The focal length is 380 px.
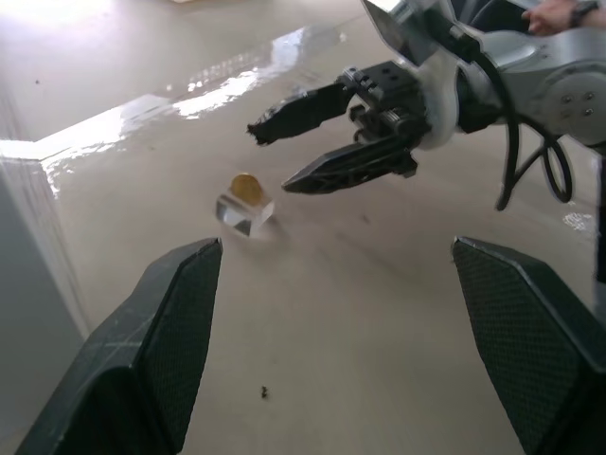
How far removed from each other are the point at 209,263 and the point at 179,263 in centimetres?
1.3

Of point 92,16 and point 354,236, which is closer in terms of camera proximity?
point 354,236

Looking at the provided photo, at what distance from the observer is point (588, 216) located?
1.016ft

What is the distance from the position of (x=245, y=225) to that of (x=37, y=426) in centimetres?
19.0

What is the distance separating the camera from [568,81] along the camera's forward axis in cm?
22.8

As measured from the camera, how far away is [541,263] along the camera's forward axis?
74mm

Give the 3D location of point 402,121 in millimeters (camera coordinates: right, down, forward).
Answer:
(60, -64, 223)

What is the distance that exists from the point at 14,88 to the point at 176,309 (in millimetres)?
380

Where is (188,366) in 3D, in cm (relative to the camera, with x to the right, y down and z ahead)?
(-2.2, 2.7, 7.2)

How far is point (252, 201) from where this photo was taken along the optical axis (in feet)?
0.806

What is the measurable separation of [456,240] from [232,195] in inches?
6.81

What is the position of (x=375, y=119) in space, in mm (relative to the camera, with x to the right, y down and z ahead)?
(47, -71, 244)

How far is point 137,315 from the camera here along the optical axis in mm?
62

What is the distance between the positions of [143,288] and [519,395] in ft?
0.242

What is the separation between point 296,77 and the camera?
1.325 ft

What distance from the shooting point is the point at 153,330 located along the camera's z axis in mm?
60

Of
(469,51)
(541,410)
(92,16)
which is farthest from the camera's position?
(92,16)

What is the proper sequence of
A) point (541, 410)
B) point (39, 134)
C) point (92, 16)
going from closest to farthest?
point (541, 410) → point (39, 134) → point (92, 16)

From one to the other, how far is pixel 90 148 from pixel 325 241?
0.198m

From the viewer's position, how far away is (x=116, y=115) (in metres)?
0.321

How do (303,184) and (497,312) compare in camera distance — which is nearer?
(497,312)

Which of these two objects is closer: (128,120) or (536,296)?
(536,296)

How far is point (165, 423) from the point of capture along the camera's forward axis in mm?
62
